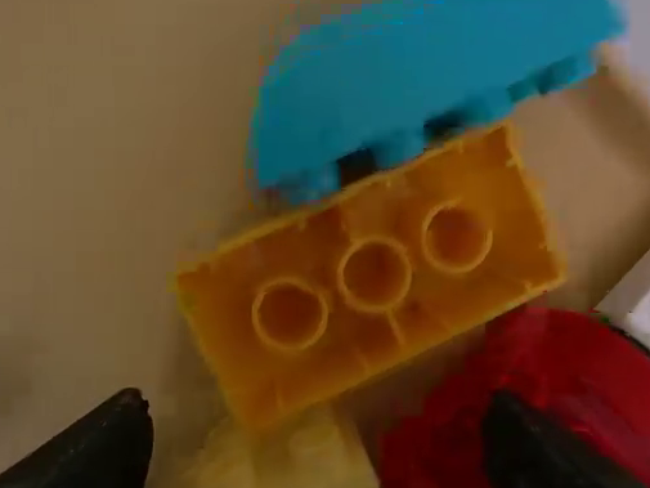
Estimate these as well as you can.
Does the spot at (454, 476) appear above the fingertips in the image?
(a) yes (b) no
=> (b) no
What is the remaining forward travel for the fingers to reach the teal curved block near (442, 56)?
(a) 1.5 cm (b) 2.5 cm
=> (a) 1.5 cm
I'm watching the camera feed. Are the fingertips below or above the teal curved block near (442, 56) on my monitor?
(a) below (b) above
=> (a) below
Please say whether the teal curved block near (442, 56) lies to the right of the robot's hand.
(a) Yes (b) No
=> (a) Yes
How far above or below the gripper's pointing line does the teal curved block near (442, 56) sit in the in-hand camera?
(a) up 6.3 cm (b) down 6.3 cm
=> (a) up 6.3 cm
